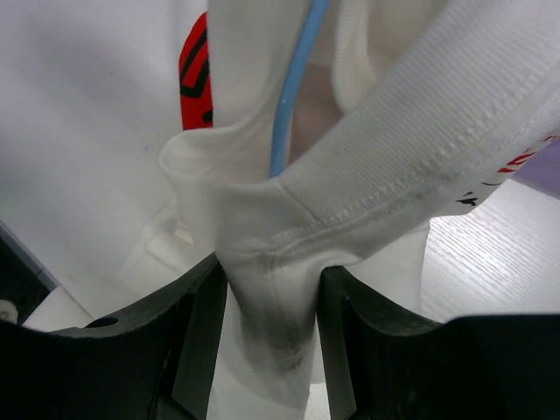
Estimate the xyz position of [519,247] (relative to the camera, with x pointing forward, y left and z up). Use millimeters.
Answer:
(244, -169, -25)

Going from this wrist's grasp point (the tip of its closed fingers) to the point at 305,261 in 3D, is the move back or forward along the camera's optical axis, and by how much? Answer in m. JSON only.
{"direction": "back", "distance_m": 0.023}

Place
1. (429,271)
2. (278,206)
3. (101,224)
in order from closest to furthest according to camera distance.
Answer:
(278,206) → (429,271) → (101,224)

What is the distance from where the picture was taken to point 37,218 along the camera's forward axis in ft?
0.980

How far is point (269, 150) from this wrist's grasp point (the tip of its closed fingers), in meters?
0.047

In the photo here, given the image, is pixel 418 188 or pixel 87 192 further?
pixel 87 192

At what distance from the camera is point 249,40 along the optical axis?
0.454ft

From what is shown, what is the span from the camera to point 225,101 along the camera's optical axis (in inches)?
5.97

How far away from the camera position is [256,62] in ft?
0.463

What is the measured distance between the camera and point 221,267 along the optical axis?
137 mm

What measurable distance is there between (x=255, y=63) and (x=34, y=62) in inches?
11.87

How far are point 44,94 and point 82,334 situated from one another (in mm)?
343

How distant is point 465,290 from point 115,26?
37.4 centimetres

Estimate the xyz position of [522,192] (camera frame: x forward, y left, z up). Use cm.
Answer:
(25.0, -17.6, 1.5)

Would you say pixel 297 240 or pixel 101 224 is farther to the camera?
pixel 101 224

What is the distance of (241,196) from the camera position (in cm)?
12.8

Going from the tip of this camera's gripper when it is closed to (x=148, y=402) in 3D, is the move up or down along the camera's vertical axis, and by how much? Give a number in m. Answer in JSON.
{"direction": "down", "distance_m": 0.018}

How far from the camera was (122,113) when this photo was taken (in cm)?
30.4

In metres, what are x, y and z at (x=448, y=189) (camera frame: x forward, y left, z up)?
(0.100, -0.048, 0.007)

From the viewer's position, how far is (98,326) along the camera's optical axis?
71 millimetres

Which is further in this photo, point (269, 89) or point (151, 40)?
point (151, 40)

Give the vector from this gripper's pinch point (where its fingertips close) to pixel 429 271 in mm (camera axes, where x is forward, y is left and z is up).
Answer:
(100, -112, -24)

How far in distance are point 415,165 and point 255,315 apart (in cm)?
8.7

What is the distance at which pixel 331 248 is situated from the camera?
0.402ft

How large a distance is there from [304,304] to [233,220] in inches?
1.70

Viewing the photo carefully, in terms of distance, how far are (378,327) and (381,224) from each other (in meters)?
0.048

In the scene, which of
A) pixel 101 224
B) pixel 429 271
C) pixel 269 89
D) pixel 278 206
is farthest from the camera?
pixel 101 224
